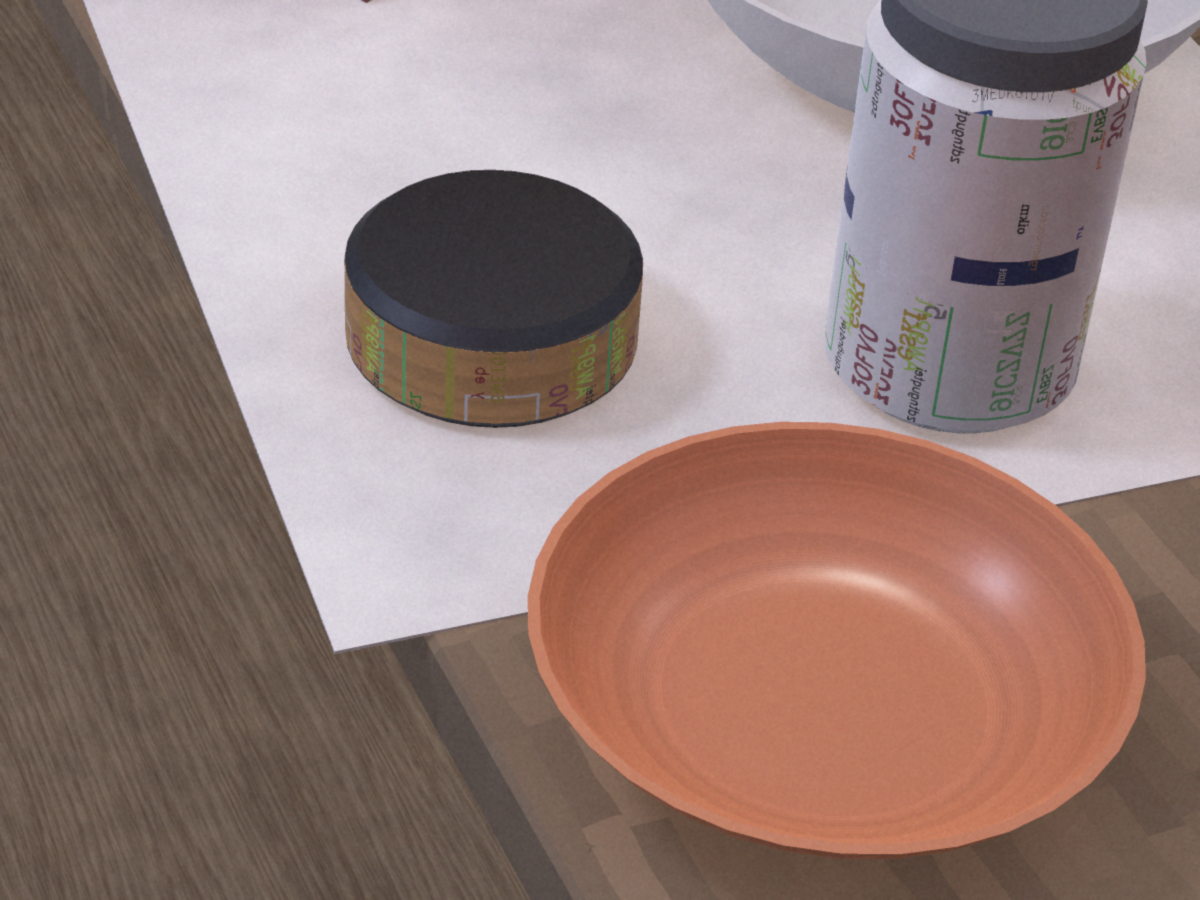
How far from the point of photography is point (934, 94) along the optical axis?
2.222 ft

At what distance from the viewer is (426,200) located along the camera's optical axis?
760mm

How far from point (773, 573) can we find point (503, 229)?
0.442 feet

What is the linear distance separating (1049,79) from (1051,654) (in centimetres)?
14.6

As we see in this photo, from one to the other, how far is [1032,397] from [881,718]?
0.128 m

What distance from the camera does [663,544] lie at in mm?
684

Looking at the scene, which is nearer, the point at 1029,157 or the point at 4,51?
the point at 1029,157

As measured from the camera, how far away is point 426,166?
2.741 feet

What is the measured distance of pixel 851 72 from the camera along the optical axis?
2.663 feet

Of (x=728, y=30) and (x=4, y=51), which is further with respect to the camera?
(x=4, y=51)

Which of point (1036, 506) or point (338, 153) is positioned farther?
point (338, 153)

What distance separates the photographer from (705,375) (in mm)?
761

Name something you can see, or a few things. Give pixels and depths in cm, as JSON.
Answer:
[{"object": "can", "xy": [492, 298], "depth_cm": 72.6}]

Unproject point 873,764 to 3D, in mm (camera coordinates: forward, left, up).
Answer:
(642, -67, -77)

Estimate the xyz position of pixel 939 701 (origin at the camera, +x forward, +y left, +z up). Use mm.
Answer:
(659, -85, -63)

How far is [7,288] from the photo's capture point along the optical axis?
191.6cm

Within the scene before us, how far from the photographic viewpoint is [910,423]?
0.748 m

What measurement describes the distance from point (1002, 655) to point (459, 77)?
31.1 centimetres
